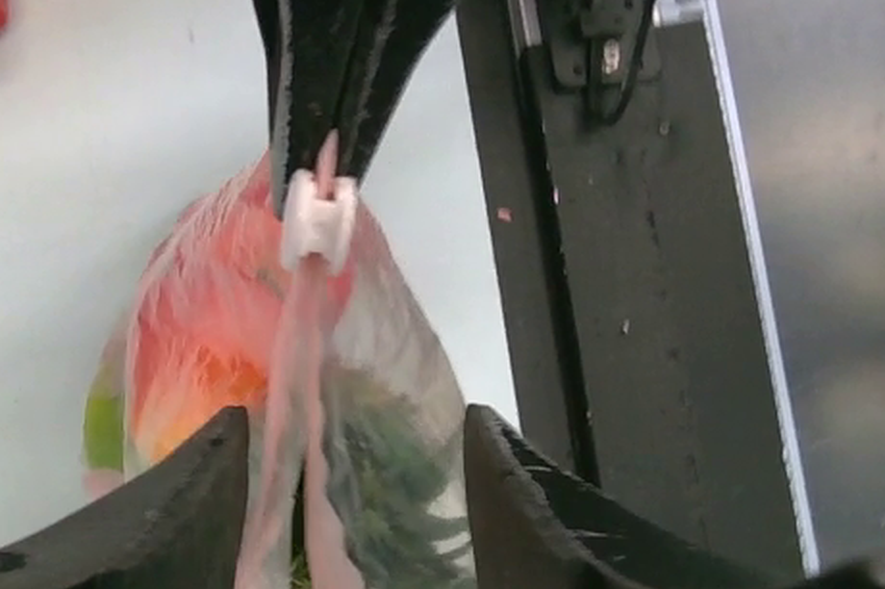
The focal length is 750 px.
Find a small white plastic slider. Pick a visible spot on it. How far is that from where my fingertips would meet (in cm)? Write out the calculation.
Where the fingertips would meet: at (355, 427), depth ≈ 14.9 cm
Small white plastic slider: at (316, 226), depth ≈ 11.5 cm
Ahead = object depth - fingertip depth = 11.5 - 14.9 = -3.4 cm
Right of the fingertips ≈ -0.5 cm
Down from the fingertips ≈ -3.5 cm
Total distance = √(ahead² + right² + down²) = √((-3.4)² + (-0.5)² + (-3.5)²) = 4.9 cm
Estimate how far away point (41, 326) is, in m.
0.433
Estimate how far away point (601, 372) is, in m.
0.453
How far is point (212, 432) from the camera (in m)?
0.130
